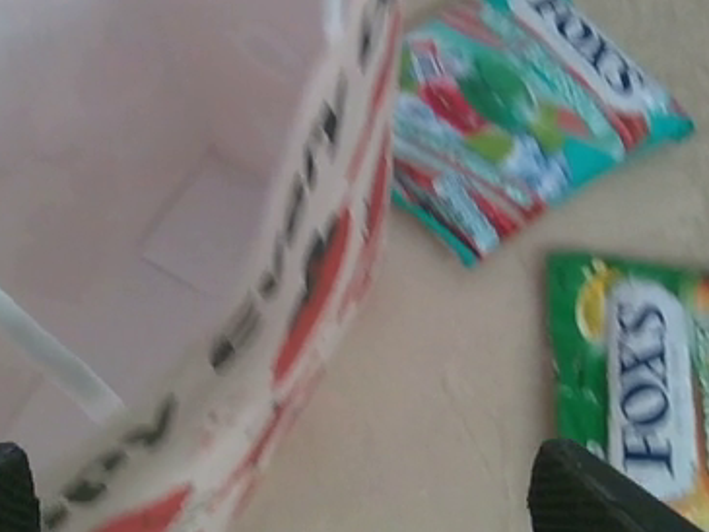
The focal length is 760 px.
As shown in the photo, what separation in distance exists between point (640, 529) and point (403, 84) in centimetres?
35.0

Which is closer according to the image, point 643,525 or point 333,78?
point 643,525

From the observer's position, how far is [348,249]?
0.244 meters

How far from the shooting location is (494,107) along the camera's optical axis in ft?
1.295

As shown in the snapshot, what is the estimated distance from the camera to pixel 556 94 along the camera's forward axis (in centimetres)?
39.6

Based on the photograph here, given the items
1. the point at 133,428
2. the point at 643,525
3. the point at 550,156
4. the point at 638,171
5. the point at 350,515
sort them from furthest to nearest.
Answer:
1. the point at 638,171
2. the point at 550,156
3. the point at 350,515
4. the point at 133,428
5. the point at 643,525

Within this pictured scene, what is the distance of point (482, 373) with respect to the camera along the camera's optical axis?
0.380 meters

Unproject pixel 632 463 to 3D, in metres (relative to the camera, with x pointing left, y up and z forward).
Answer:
(-0.119, -0.085, 0.347)

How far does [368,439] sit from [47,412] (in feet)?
0.521

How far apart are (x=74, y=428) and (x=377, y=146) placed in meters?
0.228

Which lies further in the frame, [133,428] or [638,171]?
[638,171]

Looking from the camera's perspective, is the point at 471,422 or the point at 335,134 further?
the point at 471,422

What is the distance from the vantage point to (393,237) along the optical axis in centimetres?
40.1

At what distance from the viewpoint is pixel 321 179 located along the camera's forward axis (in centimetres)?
15.8

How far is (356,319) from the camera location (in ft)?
1.269

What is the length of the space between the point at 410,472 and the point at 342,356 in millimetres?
63

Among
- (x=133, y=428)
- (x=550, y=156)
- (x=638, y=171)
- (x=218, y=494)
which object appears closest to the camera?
(x=133, y=428)

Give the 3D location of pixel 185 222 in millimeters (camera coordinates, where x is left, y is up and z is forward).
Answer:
(92, 24, 404)

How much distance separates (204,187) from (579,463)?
345mm

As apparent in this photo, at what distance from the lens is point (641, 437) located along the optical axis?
1.146ft

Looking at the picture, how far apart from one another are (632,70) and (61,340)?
1.078 feet

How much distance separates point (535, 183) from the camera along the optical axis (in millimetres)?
386

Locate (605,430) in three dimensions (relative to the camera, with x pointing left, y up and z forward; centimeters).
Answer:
(-11.0, -7.2, 35.5)
